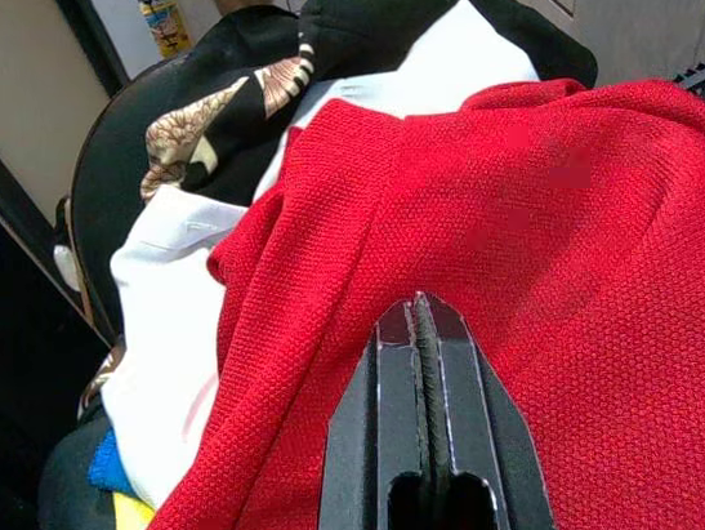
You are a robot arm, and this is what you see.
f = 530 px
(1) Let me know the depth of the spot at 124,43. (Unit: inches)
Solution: Maybe 36.2 inches.
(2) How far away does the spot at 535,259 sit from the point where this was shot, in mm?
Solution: That's 129 millimeters.
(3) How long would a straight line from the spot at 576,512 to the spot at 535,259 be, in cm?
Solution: ~5.9 centimeters
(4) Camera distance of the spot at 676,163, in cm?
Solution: It's roughly 13.2 centimeters from the lens.
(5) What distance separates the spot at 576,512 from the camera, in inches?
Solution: Somewhere near 3.5 inches.
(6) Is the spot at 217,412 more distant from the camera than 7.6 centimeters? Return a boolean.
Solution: True
